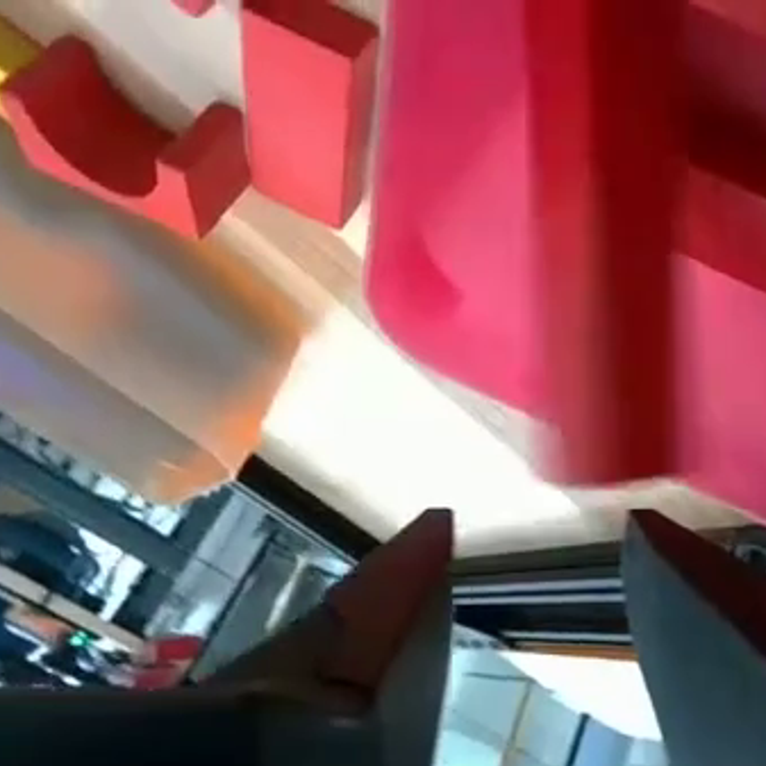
Poking the red block at (176,178) so it moves toward the image's vertical centre line: right or left side?
1. left
2. right
1. left
Scanning the image from right to left, would you reach the red block at (176,178) before or after the gripper?
1. before
2. after
2. after
